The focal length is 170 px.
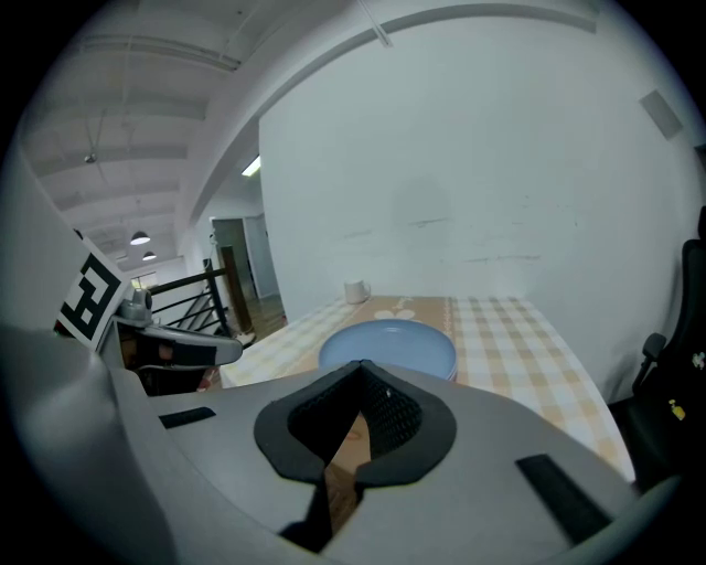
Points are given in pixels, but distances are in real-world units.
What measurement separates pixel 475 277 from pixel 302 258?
862mm

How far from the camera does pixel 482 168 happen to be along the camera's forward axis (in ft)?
1.396

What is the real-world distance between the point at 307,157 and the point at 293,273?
67.9 cm

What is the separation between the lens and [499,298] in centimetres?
48.3

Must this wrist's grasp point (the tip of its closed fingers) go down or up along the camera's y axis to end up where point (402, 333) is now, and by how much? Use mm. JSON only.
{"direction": "down", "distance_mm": 75}

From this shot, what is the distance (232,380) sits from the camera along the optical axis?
296 millimetres

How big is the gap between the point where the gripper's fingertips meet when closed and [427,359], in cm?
25.4

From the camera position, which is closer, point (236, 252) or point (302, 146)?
point (302, 146)

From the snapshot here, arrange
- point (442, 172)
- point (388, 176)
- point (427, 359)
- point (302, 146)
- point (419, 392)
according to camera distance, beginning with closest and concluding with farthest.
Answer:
point (419, 392), point (427, 359), point (442, 172), point (388, 176), point (302, 146)

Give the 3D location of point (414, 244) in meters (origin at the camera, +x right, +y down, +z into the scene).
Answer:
(0.210, -0.137, 0.617)

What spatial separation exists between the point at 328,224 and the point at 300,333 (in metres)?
0.534

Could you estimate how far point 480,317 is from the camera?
1.335ft

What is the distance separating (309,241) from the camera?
34.59 inches

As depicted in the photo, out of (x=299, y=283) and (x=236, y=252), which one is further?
(x=236, y=252)

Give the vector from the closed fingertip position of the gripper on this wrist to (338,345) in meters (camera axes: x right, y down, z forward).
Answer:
(-0.040, 0.091, 0.240)

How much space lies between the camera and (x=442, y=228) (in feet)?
1.809

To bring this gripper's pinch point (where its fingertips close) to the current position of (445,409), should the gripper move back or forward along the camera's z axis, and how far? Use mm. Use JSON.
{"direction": "back", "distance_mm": 53}

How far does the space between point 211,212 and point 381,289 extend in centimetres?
493.1

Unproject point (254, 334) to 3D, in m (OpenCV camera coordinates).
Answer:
(-1.470, 0.767, 2.038)

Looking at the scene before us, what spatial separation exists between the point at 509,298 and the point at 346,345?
0.565m

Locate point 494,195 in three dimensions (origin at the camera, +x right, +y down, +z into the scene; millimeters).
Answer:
(453, -283, 433)

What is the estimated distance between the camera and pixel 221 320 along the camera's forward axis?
171.3 cm

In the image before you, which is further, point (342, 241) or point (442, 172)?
point (342, 241)

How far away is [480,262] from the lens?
0.510 metres

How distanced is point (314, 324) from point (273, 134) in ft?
4.106

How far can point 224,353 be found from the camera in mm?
127

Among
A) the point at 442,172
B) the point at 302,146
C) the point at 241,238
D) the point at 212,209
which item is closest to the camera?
the point at 442,172
